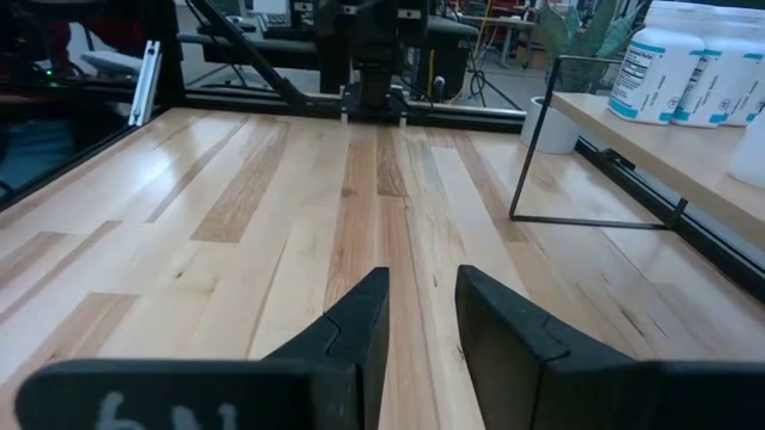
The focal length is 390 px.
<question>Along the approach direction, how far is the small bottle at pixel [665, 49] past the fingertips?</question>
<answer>8.3 in</answer>
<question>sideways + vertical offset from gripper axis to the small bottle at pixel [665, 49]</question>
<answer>7.5 in right, 2.9 in up</answer>
